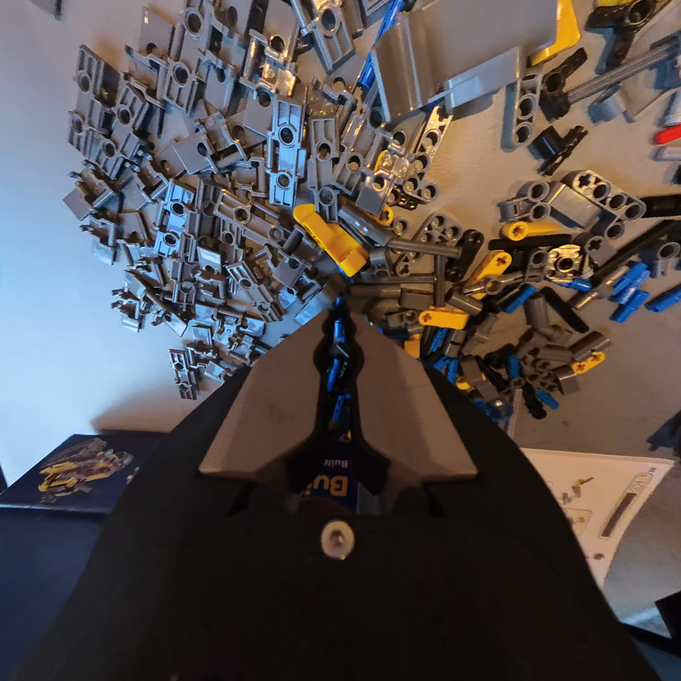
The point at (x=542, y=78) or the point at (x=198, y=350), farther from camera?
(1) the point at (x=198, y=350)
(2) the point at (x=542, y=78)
1
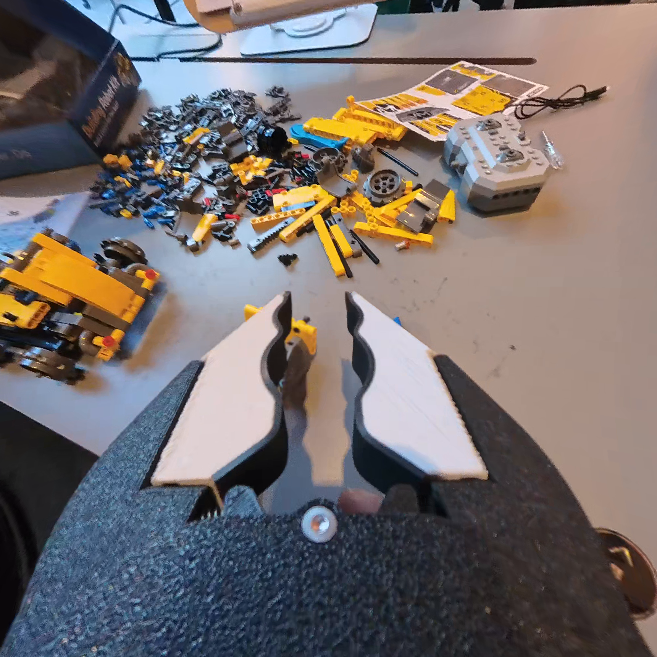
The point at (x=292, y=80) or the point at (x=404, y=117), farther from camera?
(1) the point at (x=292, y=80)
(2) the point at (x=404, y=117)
1
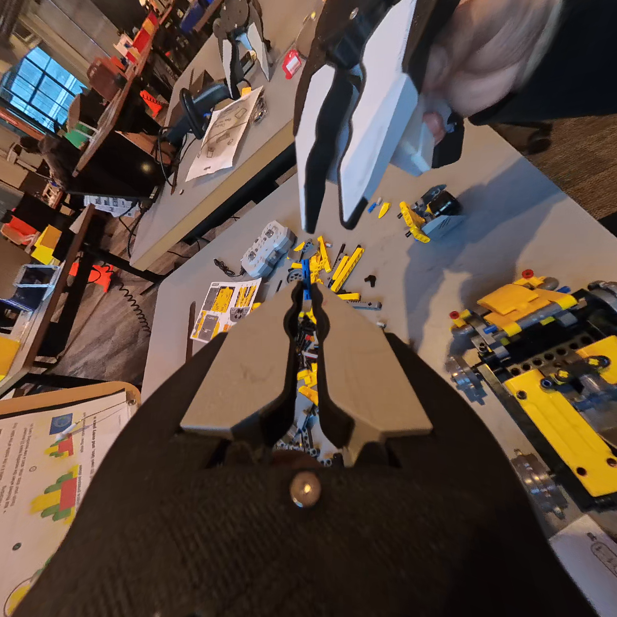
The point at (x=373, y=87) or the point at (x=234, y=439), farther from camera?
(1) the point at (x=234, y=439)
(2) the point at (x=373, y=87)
2
